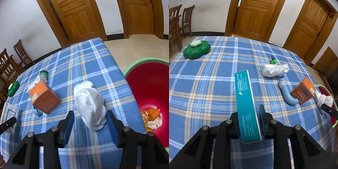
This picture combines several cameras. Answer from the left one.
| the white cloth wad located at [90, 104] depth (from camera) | 0.09 m. |
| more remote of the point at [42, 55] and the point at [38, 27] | The point at [42, 55]. |
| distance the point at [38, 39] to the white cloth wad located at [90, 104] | 2.16 m. |
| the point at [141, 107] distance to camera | 0.33 m. |
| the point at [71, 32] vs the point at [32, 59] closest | The point at [71, 32]. |
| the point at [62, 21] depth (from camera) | 1.55 m. |
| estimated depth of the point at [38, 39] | 1.60 m. |
